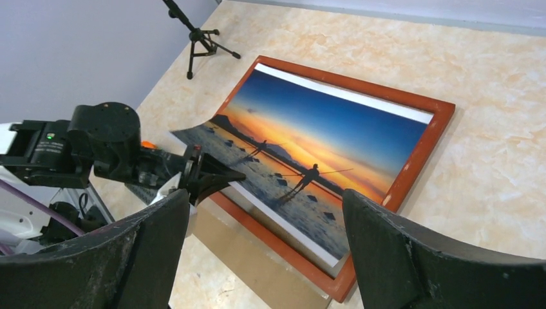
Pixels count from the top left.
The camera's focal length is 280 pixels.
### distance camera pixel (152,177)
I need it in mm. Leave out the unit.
371

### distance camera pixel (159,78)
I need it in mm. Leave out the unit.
931

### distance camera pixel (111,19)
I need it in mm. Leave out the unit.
769

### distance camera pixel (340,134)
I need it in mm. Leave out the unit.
494

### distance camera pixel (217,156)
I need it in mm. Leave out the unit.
605

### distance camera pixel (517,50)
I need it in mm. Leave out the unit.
424

